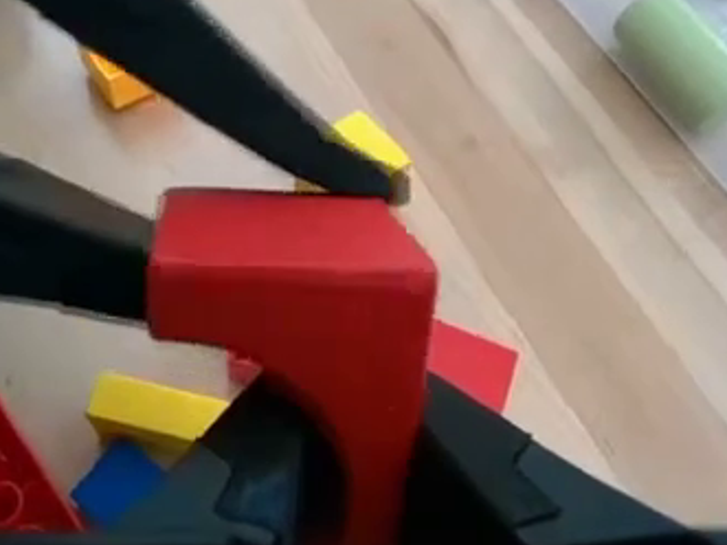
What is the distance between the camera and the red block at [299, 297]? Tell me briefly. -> About 8 cm.
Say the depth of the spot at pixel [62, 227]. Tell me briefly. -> That's 8 cm.
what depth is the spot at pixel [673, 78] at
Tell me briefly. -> About 32 cm from the camera.
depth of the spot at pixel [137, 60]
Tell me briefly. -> About 8 cm.
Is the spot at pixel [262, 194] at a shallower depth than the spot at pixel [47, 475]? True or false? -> True
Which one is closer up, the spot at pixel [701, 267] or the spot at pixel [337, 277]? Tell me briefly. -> The spot at pixel [337, 277] is nearer.
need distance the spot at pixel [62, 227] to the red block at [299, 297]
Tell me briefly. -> Around 3 cm.
